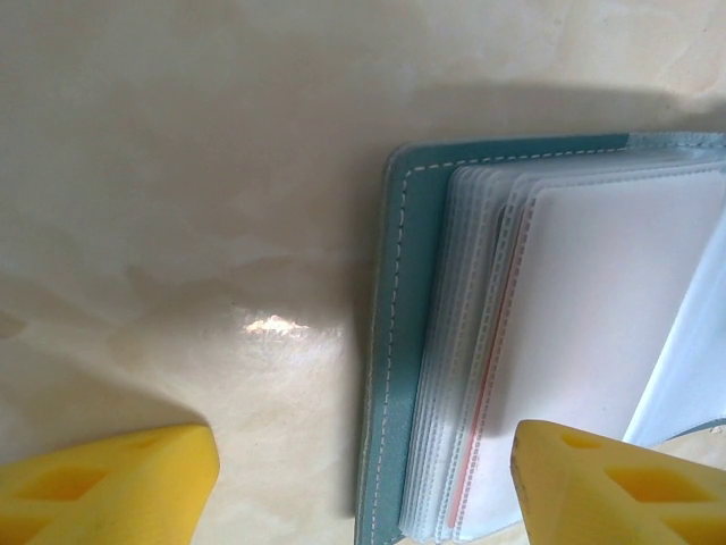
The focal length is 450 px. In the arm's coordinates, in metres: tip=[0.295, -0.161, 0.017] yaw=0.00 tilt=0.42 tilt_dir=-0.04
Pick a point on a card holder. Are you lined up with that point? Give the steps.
Card holder: at (393, 341)
Where the gripper would land: (359, 439)
Error right in the image: about 0.006 m
Error up in the image: about 0.024 m
Image right, in the arm's axes = (cos(yaw), sin(yaw)) = (cos(0.00), sin(0.00)) = (1.000, 0.000)
Image up, in the arm's axes = (-sin(yaw), cos(yaw)) = (0.000, 1.000)
Move = error right * image right + error up * image up = 0.006 * (1.000, 0.000) + 0.024 * (0.000, 1.000) = (0.006, 0.024) m
New position = tip + move = (0.295, -0.161) + (0.006, 0.024) = (0.301, -0.137) m
Distance to move = sqrt(0.006^2 + 0.024^2) = 0.025 m
Lined up (within 0.02 m)? 0.025 >= 0.02, so no
